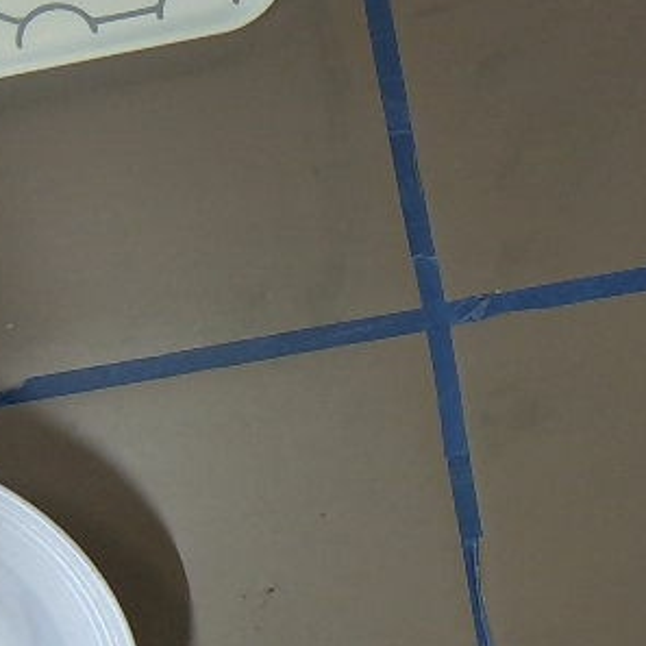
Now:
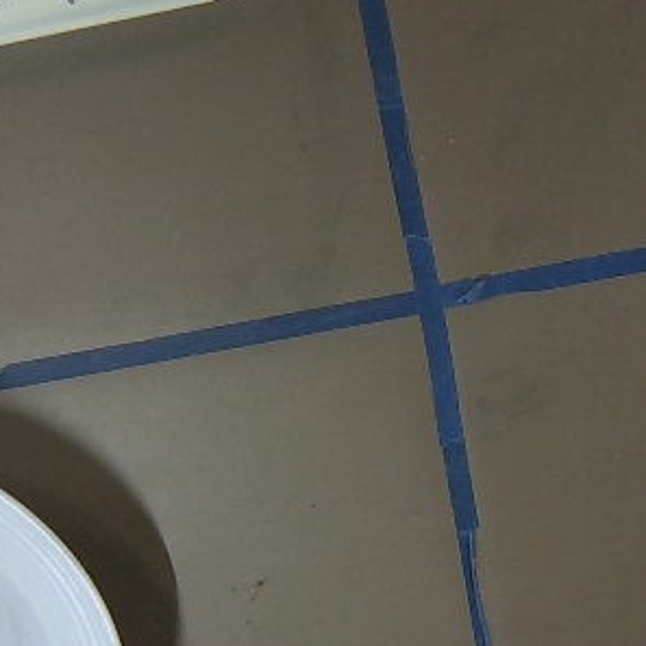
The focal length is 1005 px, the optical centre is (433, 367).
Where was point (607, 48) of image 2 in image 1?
[608, 77]
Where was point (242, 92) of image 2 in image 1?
[257, 118]
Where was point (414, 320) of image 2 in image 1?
[421, 337]
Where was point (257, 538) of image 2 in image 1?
[268, 546]
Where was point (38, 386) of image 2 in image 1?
[56, 399]
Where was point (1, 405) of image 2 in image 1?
[20, 417]
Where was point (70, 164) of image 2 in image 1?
[91, 185]
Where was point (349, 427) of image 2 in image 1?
[357, 439]
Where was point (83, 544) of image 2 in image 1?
[100, 552]
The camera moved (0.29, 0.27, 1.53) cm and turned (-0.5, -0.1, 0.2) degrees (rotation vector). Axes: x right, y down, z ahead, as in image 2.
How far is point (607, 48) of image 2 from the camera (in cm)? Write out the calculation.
Match in image 1: (608, 77)
Lens distortion: small
With the camera's turn undone = (608, 77) rotated by (0.5, 0.1, -0.2) degrees = (609, 67)
Parallax in y = 67 - 48 = 19 px
Pixels from centre = 67 - 367 = -300 px
Depth = (focal length · move down - pixels from centre · move ahead) / parallax = (1005 · 0.27 - (-300) · 1.53) / 19 = (271.35 - (-459)) / 19 = 730.35 / 19 = 38.4 cm
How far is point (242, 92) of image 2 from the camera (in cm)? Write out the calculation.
Match in image 1: (257, 118)
Lens distortion: small
With the camera's turn undone = (257, 118) rotated by (0.5, 0.1, -0.2) degrees = (258, 109)
Parallax in y = 109 - 92 = 17 px
Pixels from centre = 109 - 367 = -258 px
Depth = (focal length · move down - pixels from centre · move ahead) / parallax = (1005 · 0.27 - (-258) · 1.53) / 17 = (271.35 - (-394.74)) / 17 = 666.09 / 17 = 39.2 cm
